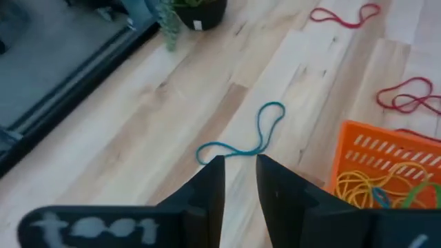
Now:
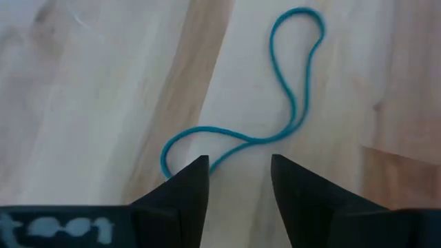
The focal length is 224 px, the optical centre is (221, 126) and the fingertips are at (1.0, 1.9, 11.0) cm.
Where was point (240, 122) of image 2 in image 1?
[235, 143]
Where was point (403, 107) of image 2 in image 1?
[314, 153]
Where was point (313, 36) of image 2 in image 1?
[279, 114]
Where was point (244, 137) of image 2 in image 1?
[235, 149]
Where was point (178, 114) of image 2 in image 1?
[208, 135]
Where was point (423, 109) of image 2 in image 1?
[323, 156]
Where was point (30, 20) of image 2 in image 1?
[157, 86]
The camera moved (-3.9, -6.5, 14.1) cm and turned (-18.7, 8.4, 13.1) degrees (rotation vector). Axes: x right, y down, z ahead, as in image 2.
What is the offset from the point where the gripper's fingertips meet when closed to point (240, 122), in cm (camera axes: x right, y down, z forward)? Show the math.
In image 1: (235, 143)
Lens distortion: small
With the camera's turn undone = (235, 143) rotated by (18.7, -8.4, -13.1) degrees = (197, 69)
Shift in y = 69 - 122 = -53 px
Pixels from centre = 69 - 126 = -57 px
Depth = (focal length * move down - pixels from centre * move ahead) / shift = (224 * (-6.5) - (-57) * 14.1) / (-53) = (-1456 - (-803.7)) / (-53) = -652.3 / (-53) = 12.3 cm
Right of the camera = (x - centre x) * depth / focal length = (240 - 221) * 12.3 / 224 = 1.0 cm
Down from the camera = (y - centre y) * depth / focal length = (122 - 126) * 12.3 / 224 = -0.2 cm
From the fingertips = (right, down, depth) - fingertips = (1.0, -0.2, 12.3) - (1.0, 1.9, 11.0) = (0.0, -2.1, 1.3) cm
If I closed now, would that point be between the fingertips? no
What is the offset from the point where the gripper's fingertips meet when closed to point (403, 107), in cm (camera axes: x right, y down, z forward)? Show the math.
In image 1: (314, 153)
Lens distortion: small
With the camera's turn undone = (314, 153) rotated by (18.7, -8.4, -13.1) degrees = (275, 62)
Shift in x = 275 - 403 = -128 px
Pixels from centre = 275 - 221 = 54 px
Depth = (focal length * move right - pixels from centre * move ahead) / shift = (224 * (-3.9) - 54 * 14.1) / (-128) = (-873.6 - 761.4) / (-128) = -1635 / (-128) = 12.8 cm
Right of the camera = (x - centre x) * depth / focal length = (403 - 221) * 12.8 / 224 = 10.4 cm
Down from the camera = (y - centre y) * depth / focal length = (107 - 126) * 12.8 / 224 = -1.1 cm
From the fingertips = (right, down, depth) - fingertips = (10.4, -1.1, 12.8) - (1.0, 1.9, 11.0) = (9.4, -3.0, 1.8) cm
If I closed now, would that point be between the fingertips? no
